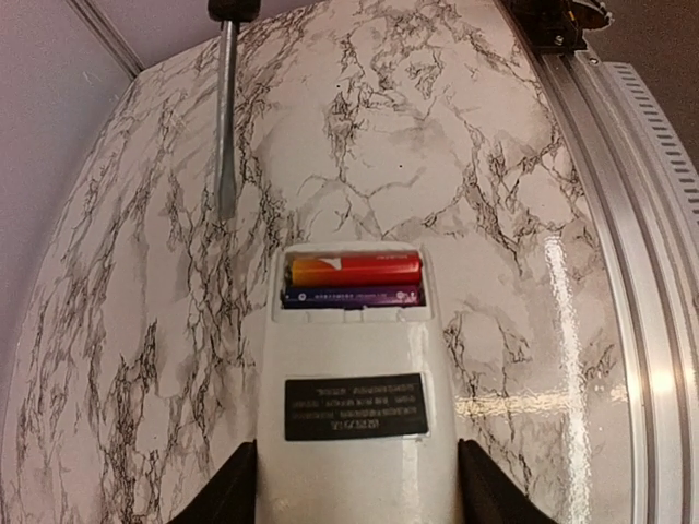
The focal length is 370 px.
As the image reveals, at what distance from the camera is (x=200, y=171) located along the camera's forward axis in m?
0.387

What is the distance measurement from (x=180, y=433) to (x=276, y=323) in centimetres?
22.6

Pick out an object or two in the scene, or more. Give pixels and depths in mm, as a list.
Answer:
- remote (355, 372): 97 mm
- red battery (352, 270): 121 mm
- dark blue-black battery (352, 296): 117 mm
- metal rail (628, 218): 231 mm

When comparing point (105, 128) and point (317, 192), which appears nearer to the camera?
point (317, 192)

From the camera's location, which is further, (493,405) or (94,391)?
(94,391)

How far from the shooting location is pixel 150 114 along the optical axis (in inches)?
19.98

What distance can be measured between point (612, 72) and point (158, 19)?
0.787m

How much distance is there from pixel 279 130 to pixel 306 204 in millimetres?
118

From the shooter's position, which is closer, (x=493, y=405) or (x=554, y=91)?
(x=493, y=405)

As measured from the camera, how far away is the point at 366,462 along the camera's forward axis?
8.2 centimetres

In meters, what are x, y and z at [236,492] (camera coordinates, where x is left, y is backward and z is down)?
(0.027, -0.069, 0.050)

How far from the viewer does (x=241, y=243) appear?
1.055ft

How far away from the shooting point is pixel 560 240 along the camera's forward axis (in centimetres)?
24.1

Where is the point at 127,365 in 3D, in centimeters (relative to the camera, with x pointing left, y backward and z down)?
(22.1, -30.2, 9.2)

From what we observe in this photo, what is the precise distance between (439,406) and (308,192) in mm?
264

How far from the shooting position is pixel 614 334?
0.667 feet

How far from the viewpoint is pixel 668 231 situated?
0.706ft

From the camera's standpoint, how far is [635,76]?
283 mm
